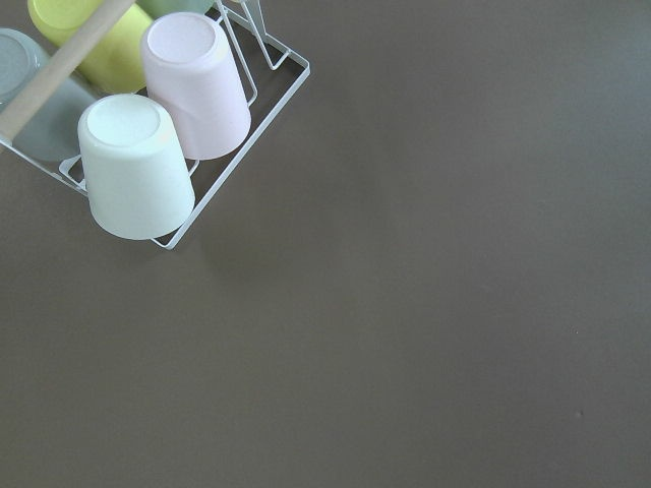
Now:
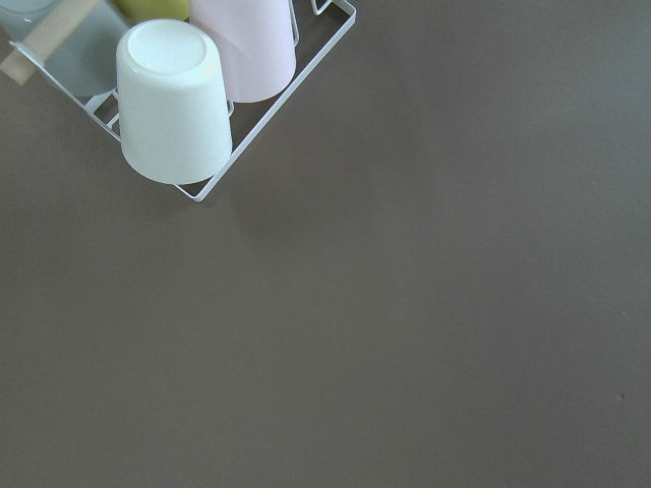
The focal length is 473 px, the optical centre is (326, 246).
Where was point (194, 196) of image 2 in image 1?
[165, 245]
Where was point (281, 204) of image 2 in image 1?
[247, 248]
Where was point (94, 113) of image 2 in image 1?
[67, 172]
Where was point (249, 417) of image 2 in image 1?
[226, 454]
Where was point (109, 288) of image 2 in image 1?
[87, 337]
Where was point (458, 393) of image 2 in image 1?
[424, 419]
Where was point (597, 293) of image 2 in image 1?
[550, 315]
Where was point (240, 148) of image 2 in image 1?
[205, 199]
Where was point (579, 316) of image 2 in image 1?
[535, 338]
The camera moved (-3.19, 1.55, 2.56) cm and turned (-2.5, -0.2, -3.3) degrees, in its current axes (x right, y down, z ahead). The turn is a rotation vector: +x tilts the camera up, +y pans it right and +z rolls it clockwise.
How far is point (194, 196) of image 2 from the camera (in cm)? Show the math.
In image 1: (165, 245)
Lens distortion: small
Corrected for the turn = (165, 245) rotated by (2.5, 0.2, 3.3) degrees = (168, 215)
Disparity in x = 168 − 194 = -26 px
Pixels from centre = 168 − 326 = -158 px
Depth = (focal length × move right − pixels from centre × move ahead) / disparity = (473 × (-3.19) − (-158) × 2.56) / (-26) = (-1508.87 − (-404.48)) / (-26) = -1104.39 / (-26) = 42.5 cm
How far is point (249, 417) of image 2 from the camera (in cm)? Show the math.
In image 1: (226, 454)
Lens distortion: small
Corrected for the turn = (226, 454) rotated by (2.5, 0.2, 3.3) degrees = (218, 424)
Disparity in x = 218 − 249 = -31 px
Pixels from centre = 218 − 326 = -108 px
Depth = (focal length × move right − pixels from centre × move ahead) / disparity = (473 × (-3.19) − (-108) × 2.56) / (-31) = (-1508.87 − (-276.48)) / (-31) = -1232.39 / (-31) = 39.8 cm
